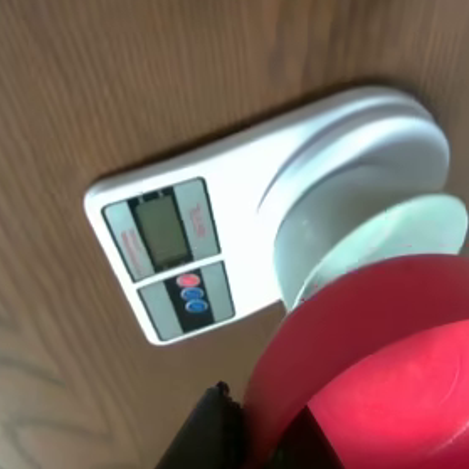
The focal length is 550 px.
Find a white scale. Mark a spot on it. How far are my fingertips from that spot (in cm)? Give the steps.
Where the fingertips would meet: at (249, 420), depth ≈ 9.5 cm
White scale: at (237, 224), depth ≈ 31.9 cm
Forward = object depth - fingertip depth = 31.9 - 9.5 = 22.4 cm
Right of the fingertips ≈ -0.9 cm
Down from the fingertips ≈ -3.5 cm
Distance = √(forward² + right² + down²) = √(22.4² + (-0.9)² + (-3.5)²) = 22.7 cm
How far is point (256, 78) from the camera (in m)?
0.282
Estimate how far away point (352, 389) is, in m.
0.105
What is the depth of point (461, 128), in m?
0.399
